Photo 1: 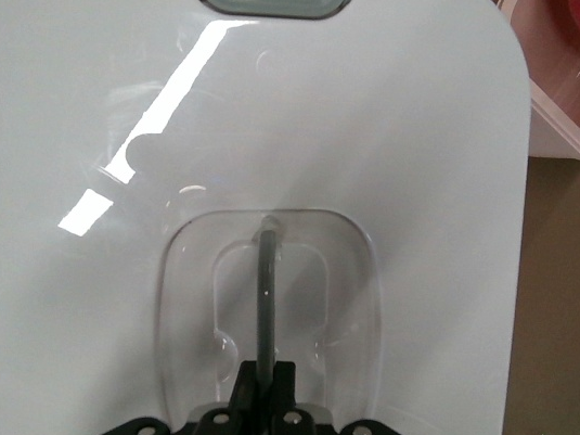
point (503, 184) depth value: 17.8 cm.
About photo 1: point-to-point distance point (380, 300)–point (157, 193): 10.4 cm.
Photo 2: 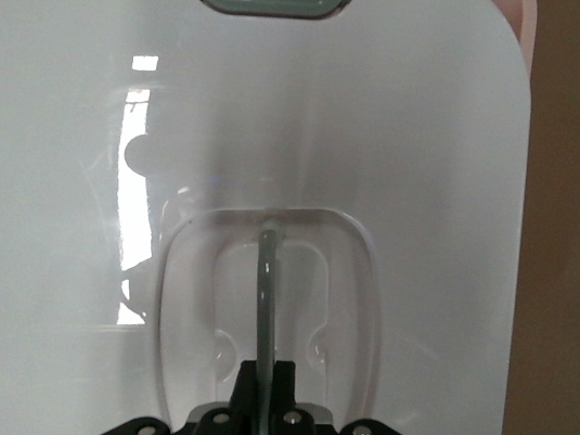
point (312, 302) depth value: 18.1 cm.
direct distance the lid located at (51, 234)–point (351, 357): 13.6 cm.
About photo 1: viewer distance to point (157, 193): 17.0 cm.
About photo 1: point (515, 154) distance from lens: 17.7 cm.
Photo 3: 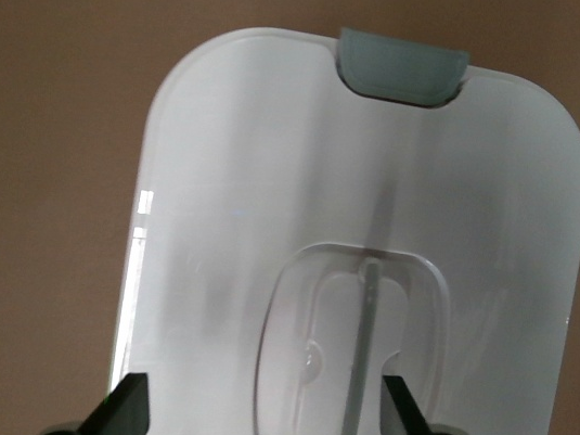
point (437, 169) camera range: 21.7 cm.
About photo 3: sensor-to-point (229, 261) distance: 21.0 cm.
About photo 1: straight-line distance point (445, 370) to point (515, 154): 9.9 cm.
